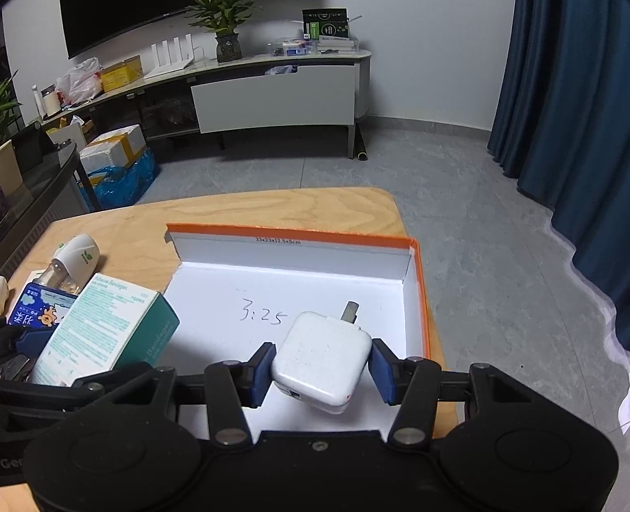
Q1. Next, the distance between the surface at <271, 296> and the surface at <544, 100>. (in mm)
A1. 1360 mm

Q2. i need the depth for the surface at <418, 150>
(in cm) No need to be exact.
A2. 134 cm

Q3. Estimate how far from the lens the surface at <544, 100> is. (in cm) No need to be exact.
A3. 88 cm

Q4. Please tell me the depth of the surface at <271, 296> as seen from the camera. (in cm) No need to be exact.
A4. 26 cm

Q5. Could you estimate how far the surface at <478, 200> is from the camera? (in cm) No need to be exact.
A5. 105 cm

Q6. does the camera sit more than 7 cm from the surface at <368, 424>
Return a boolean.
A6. true

